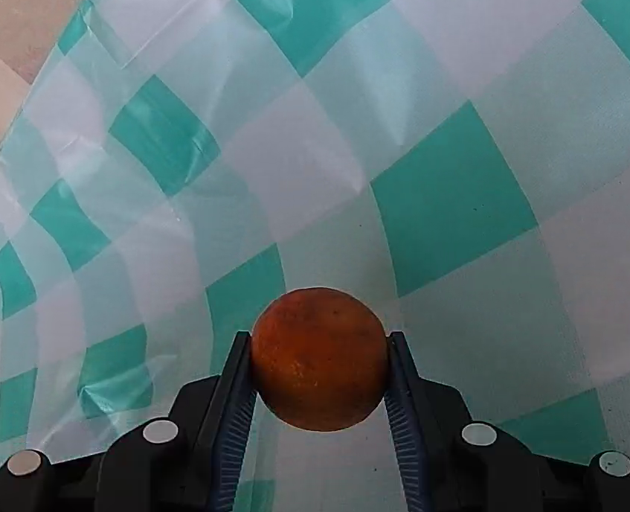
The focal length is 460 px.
point 139,279 distance from viewpoint: 27.5 cm.
distance from point 495,222 to point 103,256: 24.5 cm.
point 495,222 depth (from camera): 14.5 cm.
depth reading for point 177,464: 7.5 cm.
